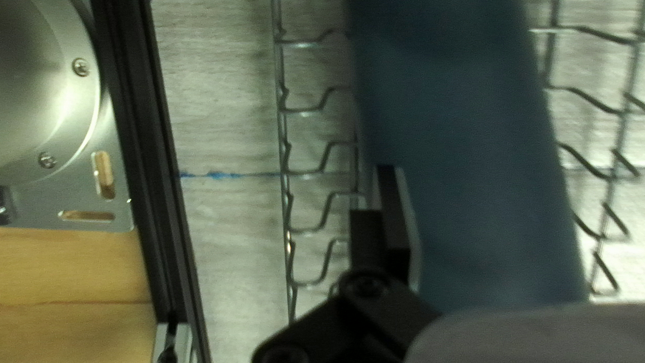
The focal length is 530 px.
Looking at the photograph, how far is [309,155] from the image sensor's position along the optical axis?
286 millimetres

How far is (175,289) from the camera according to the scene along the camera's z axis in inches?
12.31

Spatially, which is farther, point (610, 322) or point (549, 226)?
point (549, 226)

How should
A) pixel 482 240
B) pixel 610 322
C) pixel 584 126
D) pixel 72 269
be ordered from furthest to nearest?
pixel 72 269 > pixel 584 126 > pixel 482 240 > pixel 610 322

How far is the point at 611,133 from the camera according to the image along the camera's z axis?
0.874 ft

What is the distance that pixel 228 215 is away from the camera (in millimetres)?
305

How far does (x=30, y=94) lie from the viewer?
246 millimetres

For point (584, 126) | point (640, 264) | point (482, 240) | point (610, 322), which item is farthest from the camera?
point (640, 264)

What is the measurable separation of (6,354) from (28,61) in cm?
22.1

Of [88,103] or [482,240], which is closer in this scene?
[482,240]

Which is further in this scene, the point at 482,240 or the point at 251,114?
the point at 251,114

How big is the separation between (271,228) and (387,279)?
0.20 metres

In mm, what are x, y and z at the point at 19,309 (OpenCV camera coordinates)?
(-195, 83, 344)

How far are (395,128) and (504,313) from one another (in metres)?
0.13

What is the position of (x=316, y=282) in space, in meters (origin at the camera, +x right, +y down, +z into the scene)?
(-0.004, 0.059, 0.311)

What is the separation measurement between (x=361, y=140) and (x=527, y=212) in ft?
0.23

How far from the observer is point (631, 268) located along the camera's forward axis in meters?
0.29

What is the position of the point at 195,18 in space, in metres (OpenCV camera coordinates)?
(-0.064, -0.082, 0.269)

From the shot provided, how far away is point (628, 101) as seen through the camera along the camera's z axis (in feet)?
0.85

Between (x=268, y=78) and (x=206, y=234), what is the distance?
0.327 feet

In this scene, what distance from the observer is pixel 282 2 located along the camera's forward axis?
0.26 meters

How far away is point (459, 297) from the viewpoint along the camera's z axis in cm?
20.2

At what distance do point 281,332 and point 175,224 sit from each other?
8.50 inches
